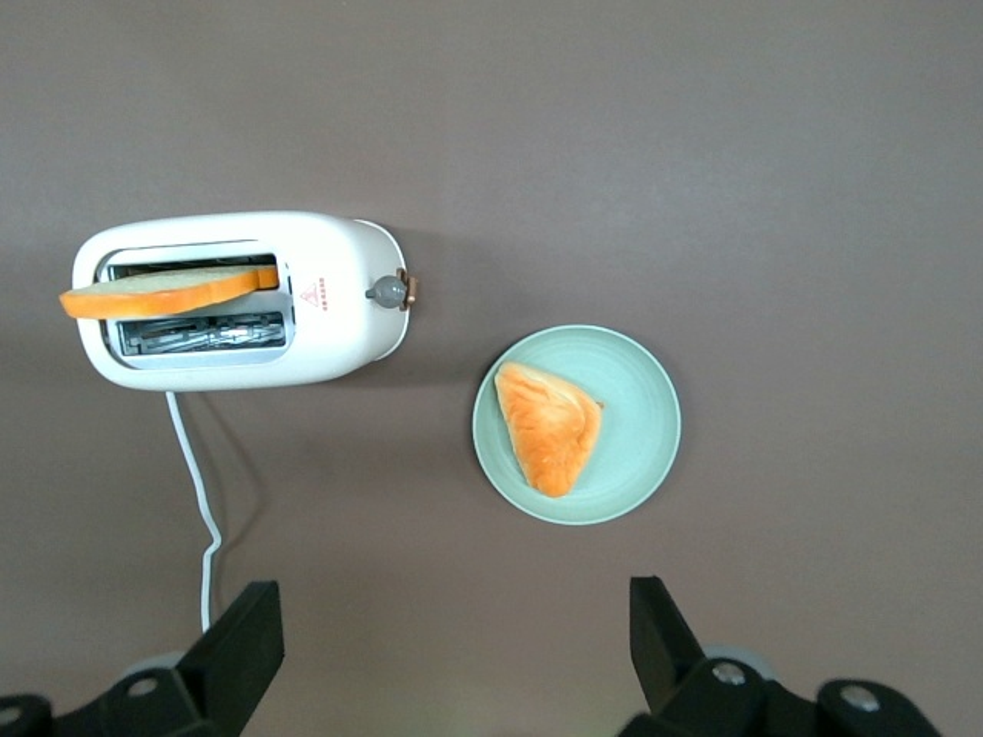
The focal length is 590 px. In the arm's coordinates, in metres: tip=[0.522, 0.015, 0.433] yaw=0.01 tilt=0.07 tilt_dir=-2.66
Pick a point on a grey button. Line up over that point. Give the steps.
Grey button: at (390, 289)
Where the gripper would land: (519, 354)
Error right in the picture ≈ -0.090 m
Error up in the picture ≈ 0.068 m
Picture right, in the arm's axes = (cos(yaw), sin(yaw)) = (cos(0.01), sin(0.01)) = (1.000, 0.010)
Picture up, in the arm's axes = (-sin(yaw), cos(yaw)) = (-0.010, 1.000)
Move = error right × picture right + error up × picture up = -0.090 × (1.000, 0.010) + 0.068 × (-0.010, 1.000) = (-0.091, 0.067) m
Target = tip + move = (0.522, 0.015) + (-0.091, 0.067) = (0.431, 0.082) m
Distance to move = √((-0.091)² + 0.067²) = 0.113 m
Lined up already (within 0.02 m)? 0.113 ≥ 0.02, so no
